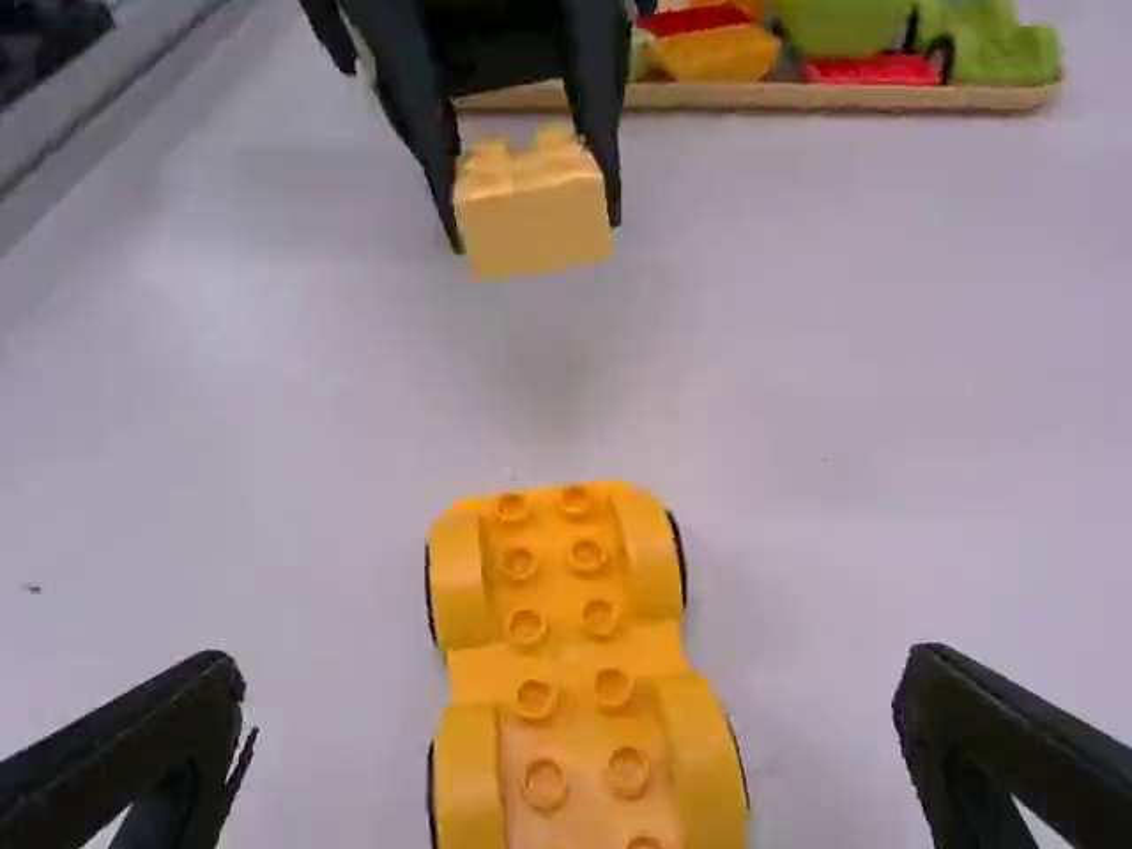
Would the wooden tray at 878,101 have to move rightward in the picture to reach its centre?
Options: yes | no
no
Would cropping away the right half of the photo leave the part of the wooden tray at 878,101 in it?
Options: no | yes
no
